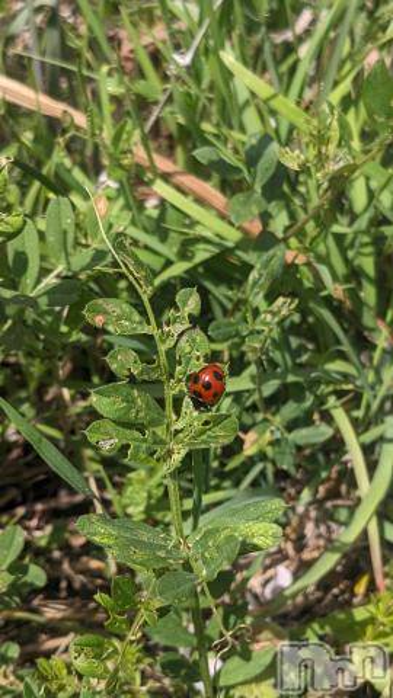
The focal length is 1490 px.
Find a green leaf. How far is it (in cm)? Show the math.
Pixel: (131, 541)
Endpoints: (77, 521), (181, 560)
Span in the image = sqrt((181 - 77)^2 + (560 - 521)^2) = 111 px
True span ≈ 1.7 cm
Depth = focal length * true span / span in the image = 1490 * 1.7 / 111 = 22.8 cm
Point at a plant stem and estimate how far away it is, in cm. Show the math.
Pixel: (363, 490)
Endpoints: (341, 407), (383, 591)
Span in the image = sqrt((383 - 341)^2 + (591 - 407)^2) = 189 px
True span ≈ 3.7 cm
Depth = focal length * true span / span in the image = 1490 * 3.7 / 189 = 29.2 cm
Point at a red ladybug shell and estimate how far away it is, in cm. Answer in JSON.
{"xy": [207, 384], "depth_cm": 24.3}
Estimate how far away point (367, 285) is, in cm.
30.5
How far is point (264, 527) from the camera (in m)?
0.23
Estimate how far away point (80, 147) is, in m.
0.32
